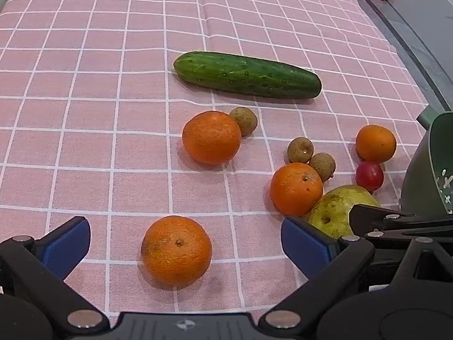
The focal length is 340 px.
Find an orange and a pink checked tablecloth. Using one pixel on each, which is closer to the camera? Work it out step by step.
Orange: at (177, 250), depth ≈ 20.1 cm
Pink checked tablecloth: at (102, 29), depth ≈ 38.3 cm
Compare the depths: 20.1 < 38.3
Closer: orange
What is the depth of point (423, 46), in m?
1.43
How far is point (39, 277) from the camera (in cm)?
7.4
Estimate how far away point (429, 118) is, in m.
0.25
